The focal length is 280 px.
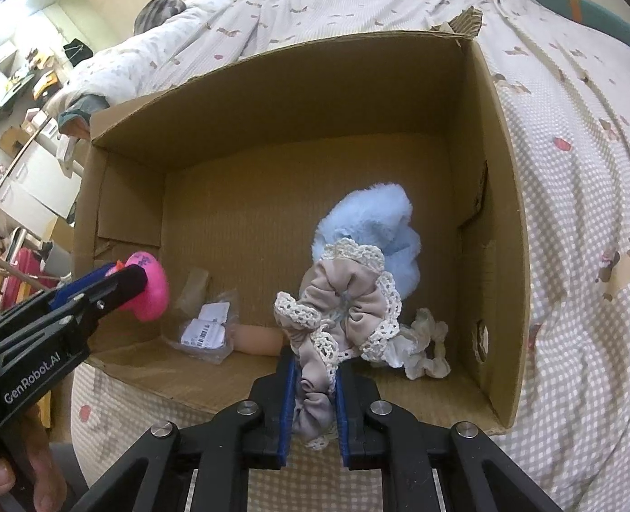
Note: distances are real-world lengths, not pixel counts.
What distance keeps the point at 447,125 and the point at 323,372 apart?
0.186 m

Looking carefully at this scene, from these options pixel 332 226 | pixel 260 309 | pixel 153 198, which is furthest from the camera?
pixel 153 198

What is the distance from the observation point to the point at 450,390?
123 millimetres

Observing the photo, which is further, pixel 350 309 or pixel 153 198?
pixel 153 198

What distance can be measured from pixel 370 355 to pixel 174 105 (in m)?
0.192

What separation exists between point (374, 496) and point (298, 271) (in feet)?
0.560

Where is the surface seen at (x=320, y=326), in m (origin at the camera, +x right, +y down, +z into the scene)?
(0.002, 0.029, 0.111)

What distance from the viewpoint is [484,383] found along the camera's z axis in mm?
112

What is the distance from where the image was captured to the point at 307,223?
0.696ft

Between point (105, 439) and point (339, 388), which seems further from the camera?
point (105, 439)

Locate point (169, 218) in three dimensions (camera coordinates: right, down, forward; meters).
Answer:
(-0.149, -0.042, 0.257)

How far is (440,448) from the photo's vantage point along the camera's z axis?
0.057 meters

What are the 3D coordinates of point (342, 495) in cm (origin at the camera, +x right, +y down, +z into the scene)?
(1.8, 15.6, 13.2)

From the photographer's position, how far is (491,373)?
4.13 inches

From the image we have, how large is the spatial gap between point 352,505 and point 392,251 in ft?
0.546

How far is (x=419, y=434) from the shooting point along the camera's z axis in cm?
5.9

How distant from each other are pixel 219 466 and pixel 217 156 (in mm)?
249

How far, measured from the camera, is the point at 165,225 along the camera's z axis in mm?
257

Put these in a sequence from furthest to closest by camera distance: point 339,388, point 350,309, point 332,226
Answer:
point 332,226, point 350,309, point 339,388

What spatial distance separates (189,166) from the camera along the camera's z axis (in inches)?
9.88

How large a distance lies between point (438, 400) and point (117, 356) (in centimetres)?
22.6

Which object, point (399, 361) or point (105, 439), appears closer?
point (399, 361)

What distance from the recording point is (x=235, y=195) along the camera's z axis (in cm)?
23.5
